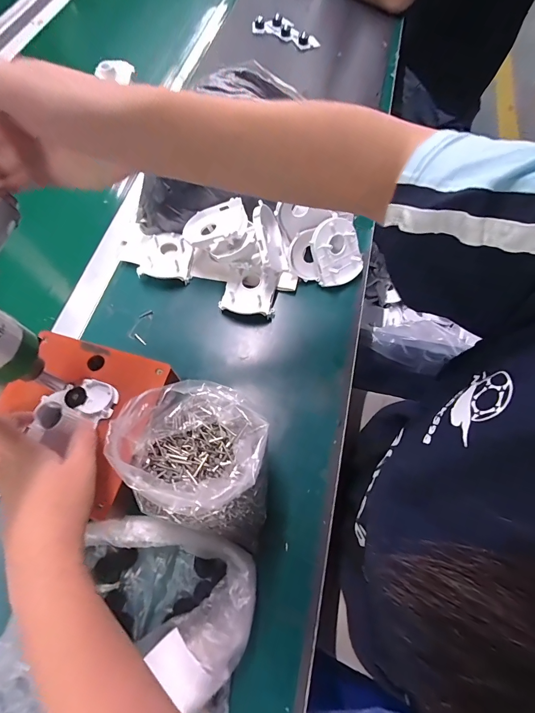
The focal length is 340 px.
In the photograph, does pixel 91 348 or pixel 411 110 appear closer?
pixel 91 348

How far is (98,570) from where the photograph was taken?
333mm

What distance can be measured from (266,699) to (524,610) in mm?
246

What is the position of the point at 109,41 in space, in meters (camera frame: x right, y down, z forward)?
(-0.619, -1.231, 1.325)

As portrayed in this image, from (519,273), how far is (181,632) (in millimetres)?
376

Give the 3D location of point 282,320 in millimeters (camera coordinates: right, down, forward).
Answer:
(20, -48, 451)

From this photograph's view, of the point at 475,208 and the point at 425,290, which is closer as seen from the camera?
the point at 475,208

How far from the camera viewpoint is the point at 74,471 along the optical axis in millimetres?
259

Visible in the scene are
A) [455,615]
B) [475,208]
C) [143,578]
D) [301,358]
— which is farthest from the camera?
[301,358]

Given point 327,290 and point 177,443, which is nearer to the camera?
point 177,443

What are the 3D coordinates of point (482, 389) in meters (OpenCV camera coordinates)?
(0.139, 0.021, 0.220)

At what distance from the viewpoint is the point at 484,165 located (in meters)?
0.223

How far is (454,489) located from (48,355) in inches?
15.05

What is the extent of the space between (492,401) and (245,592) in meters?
0.251

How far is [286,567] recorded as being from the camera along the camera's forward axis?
1.088ft

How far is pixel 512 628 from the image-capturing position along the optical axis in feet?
0.564

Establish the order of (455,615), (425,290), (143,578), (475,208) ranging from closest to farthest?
(455,615), (475,208), (425,290), (143,578)

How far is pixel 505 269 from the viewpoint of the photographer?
0.745ft

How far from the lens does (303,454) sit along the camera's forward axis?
1.241 ft

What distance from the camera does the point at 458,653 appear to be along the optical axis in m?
0.177

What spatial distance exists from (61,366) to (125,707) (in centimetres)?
27.6

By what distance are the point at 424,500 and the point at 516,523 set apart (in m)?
0.053

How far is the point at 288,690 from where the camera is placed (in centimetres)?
29.6
